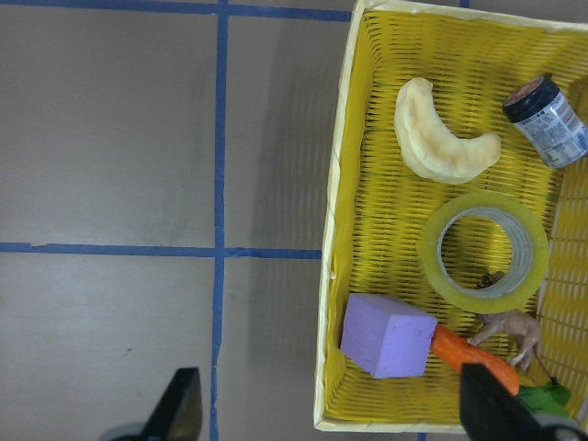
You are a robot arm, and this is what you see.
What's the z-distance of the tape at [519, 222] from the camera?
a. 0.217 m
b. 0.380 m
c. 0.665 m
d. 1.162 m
b
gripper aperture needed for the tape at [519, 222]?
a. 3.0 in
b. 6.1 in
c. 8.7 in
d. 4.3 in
d
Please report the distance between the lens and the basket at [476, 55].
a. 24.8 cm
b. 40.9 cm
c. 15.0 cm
b
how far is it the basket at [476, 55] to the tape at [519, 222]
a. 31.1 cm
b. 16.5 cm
b
